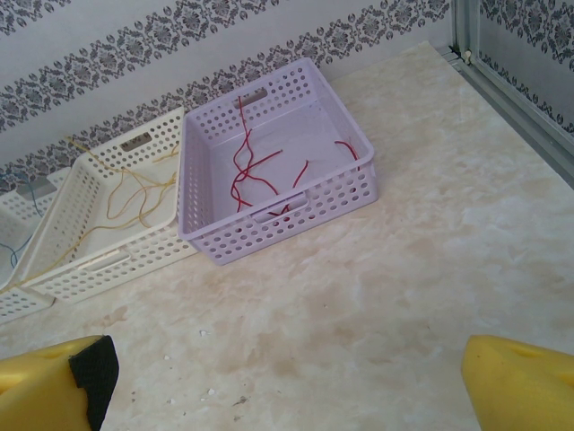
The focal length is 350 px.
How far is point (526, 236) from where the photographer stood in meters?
0.355

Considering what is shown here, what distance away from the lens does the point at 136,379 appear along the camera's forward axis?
414mm

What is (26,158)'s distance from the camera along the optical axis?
0.788 m

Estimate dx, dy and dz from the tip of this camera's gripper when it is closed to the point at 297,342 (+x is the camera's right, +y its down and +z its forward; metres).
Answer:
(0.010, 0.094, 0.278)

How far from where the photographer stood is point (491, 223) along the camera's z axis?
0.379 meters

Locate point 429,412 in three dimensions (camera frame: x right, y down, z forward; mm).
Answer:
(117, 159, 288)

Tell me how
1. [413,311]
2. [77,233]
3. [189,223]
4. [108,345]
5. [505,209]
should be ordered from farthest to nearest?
[77,233], [189,223], [505,209], [413,311], [108,345]

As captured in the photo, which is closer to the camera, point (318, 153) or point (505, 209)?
point (505, 209)

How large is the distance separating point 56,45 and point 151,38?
0.172 meters

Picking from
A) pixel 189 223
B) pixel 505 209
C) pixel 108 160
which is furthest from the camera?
pixel 108 160

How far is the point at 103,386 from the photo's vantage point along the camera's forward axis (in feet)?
0.292

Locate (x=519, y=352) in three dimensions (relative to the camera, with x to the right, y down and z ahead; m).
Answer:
(0.053, 0.030, 0.079)

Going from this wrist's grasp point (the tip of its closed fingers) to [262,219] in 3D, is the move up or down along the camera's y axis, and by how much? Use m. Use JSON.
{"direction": "up", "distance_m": 0.035}

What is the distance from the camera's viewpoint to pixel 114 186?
75.1 cm

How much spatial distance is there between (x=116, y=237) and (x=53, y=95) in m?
0.331

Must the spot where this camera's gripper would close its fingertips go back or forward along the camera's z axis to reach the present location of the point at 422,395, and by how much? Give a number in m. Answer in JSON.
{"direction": "forward", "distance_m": 0.204}

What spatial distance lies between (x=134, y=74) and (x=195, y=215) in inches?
14.62

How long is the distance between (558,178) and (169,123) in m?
0.639

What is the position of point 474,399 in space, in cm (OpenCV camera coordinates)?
(4.8, 4.6, 8.9)

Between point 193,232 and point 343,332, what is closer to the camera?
point 343,332

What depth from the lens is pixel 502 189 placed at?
0.400m

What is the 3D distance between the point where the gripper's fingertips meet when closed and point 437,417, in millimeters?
258

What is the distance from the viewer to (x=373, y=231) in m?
0.429

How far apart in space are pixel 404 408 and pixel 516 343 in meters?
0.253

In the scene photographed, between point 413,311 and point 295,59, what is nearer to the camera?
point 413,311

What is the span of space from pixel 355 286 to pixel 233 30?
515 mm

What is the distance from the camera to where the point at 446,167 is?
453 mm
